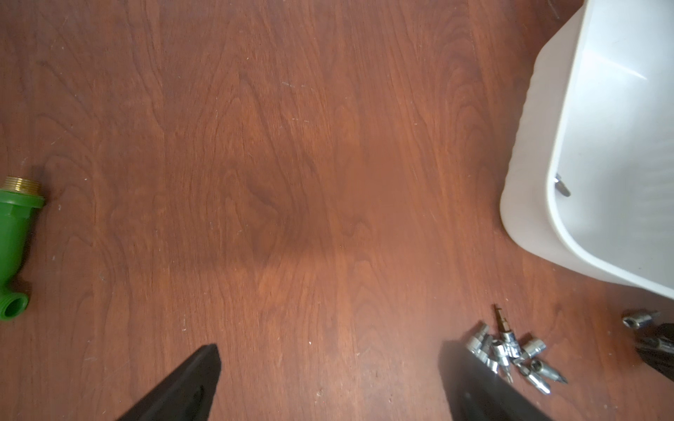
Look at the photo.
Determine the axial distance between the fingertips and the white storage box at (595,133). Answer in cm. About 19.9 cm
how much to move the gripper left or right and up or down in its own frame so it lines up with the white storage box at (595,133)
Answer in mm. 282 mm right, 47 mm up
